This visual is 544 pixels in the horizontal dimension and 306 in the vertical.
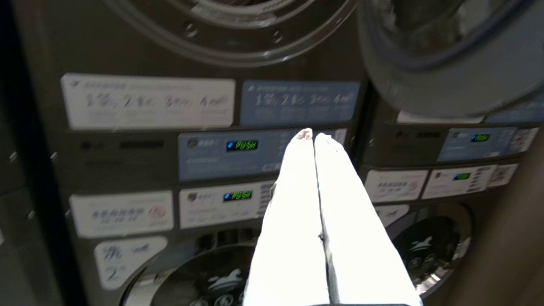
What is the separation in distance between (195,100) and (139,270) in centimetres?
45.5

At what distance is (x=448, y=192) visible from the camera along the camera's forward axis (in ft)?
3.35

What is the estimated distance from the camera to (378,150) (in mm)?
868

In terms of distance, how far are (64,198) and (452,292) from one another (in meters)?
1.58

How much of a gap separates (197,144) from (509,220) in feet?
4.07

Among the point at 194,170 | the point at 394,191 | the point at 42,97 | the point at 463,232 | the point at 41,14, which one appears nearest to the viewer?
the point at 41,14

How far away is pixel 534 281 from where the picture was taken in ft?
5.12

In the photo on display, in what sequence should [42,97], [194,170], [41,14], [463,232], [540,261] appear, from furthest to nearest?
[540,261]
[463,232]
[194,170]
[42,97]
[41,14]

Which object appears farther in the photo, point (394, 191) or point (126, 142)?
point (394, 191)

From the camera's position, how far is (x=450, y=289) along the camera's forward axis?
4.725 ft

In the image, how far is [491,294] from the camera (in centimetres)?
152.6

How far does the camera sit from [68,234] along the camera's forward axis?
762 mm

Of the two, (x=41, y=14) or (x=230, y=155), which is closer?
(x=41, y=14)

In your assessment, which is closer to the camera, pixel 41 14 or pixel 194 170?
pixel 41 14

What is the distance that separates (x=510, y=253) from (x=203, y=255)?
1335 mm

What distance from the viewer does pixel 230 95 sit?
0.65 metres

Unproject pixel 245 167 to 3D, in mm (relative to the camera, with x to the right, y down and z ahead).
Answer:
(-60, 33, 740)

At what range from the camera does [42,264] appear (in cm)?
72.9

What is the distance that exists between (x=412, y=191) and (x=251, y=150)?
538 mm

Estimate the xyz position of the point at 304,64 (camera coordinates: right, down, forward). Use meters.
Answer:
(0.066, -0.181, 0.676)

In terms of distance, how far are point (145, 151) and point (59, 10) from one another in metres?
0.26

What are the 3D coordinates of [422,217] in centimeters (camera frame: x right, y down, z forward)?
(49.8, 21.5, 105.8)

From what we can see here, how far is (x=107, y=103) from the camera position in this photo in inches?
22.81
